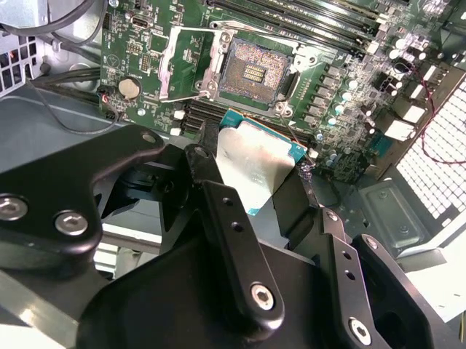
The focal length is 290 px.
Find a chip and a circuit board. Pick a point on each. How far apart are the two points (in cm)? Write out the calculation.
Chip: at (255, 70), depth ≈ 27.2 cm
Circuit board: at (304, 65), depth ≈ 26.8 cm
Gap across the image ≈ 4.6 cm
Depth gap = 27.2 − 26.8 = 0.4 cm
Total distance = √(gap across the image² + depth gap²) = √(4.6² + 0.4²) = 4.6 cm
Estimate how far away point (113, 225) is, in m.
0.192
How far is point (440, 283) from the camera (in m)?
0.222
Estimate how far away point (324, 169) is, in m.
0.338
